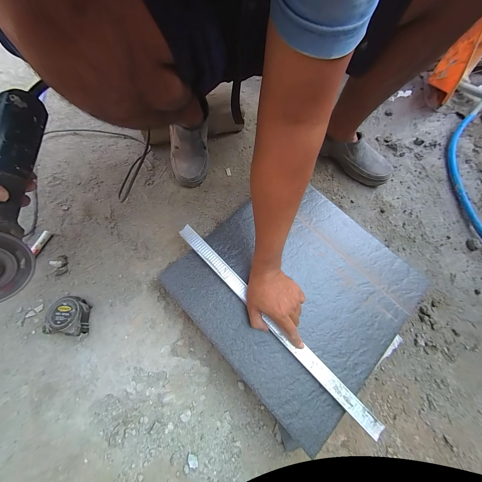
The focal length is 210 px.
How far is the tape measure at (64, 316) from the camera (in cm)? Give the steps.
Endpoints: (45, 316), (90, 316)
Actual size ≈ 8.9 cm
Size in pixels = 90 − 45 = 45 px
Distance from the camera = focal length × actual size ÷ size in pixels = 210 × 8.9 ÷ 45 = 41.5 cm
